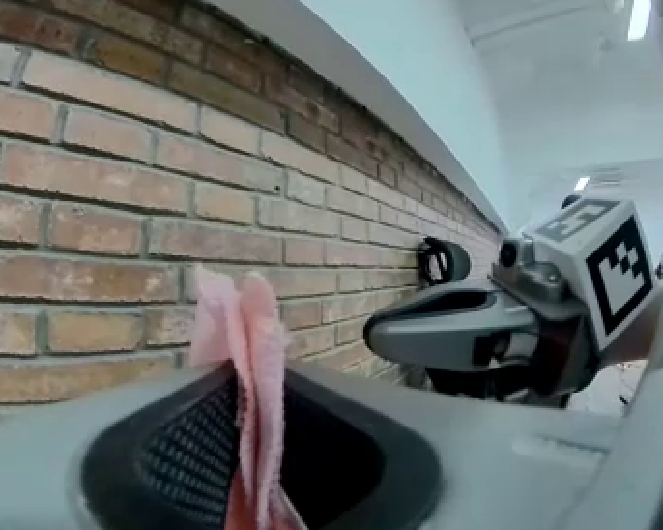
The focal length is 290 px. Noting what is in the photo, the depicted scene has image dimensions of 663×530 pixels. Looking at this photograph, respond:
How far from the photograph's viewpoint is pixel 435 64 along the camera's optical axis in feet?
2.766

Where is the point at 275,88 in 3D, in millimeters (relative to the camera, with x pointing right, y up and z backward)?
(-89, 329, -477)

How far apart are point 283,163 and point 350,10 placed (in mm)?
315

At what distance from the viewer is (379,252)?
2.673 feet

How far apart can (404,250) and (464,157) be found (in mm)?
475

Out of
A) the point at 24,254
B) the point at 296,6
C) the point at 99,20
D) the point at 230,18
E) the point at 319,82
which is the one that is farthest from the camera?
the point at 319,82

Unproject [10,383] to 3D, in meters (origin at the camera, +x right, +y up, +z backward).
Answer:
(-0.317, -0.146, -0.182)

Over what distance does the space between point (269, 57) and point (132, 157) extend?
0.347m

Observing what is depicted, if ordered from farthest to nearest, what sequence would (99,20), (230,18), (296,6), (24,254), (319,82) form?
(319,82) > (230,18) > (296,6) > (99,20) > (24,254)

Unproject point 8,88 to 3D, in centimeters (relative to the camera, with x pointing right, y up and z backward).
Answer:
(-32.9, 18.3, -14.8)

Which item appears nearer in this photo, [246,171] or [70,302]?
[70,302]

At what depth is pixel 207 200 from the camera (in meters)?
0.377

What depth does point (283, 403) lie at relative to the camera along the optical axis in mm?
104

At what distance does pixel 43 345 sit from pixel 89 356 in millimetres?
55

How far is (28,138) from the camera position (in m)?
0.178

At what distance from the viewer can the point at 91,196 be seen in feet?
0.807

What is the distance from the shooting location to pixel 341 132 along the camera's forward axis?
65.4 centimetres

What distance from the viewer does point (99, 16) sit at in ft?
0.691

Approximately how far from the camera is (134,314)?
0.300 metres

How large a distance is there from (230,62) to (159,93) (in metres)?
0.157

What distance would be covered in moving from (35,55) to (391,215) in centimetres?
87.3

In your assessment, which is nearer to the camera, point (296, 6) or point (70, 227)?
point (70, 227)
